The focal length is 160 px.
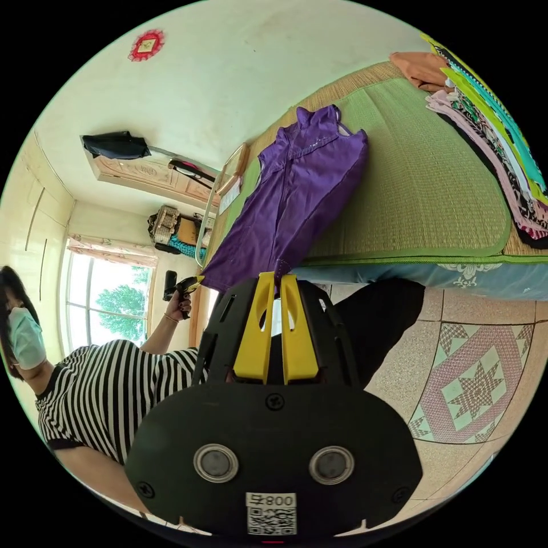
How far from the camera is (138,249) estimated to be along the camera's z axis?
243.1 centimetres

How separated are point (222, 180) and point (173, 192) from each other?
1.394 m

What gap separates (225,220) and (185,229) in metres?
1.932

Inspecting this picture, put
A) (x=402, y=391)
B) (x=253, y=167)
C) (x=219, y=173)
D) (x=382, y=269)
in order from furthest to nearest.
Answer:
(x=219, y=173) → (x=253, y=167) → (x=402, y=391) → (x=382, y=269)

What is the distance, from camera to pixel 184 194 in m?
2.000

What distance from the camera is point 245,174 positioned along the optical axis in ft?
3.108

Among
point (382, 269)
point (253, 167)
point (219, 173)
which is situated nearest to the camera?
point (382, 269)

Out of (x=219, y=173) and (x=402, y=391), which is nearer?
(x=402, y=391)

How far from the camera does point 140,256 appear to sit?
246.8 cm

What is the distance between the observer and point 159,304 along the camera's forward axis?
9.184 feet

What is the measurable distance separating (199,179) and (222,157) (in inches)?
15.34

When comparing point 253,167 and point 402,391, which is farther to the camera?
point 253,167

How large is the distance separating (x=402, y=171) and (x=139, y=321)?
4.208 m

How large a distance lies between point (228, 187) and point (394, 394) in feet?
5.575

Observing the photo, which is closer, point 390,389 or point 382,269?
point 382,269

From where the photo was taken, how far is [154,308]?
2750 mm

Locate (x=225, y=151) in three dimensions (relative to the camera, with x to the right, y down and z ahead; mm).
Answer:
(-455, -1127, 1095)

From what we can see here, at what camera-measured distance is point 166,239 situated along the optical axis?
229.5cm

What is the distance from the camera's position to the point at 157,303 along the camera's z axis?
277.9 centimetres

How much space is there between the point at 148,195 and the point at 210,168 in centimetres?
139.6

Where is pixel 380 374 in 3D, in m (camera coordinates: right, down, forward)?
(0.531, 0.479, 0.643)

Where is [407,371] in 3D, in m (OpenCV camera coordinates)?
(0.624, 0.436, 0.543)

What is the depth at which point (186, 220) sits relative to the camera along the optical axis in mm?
2445
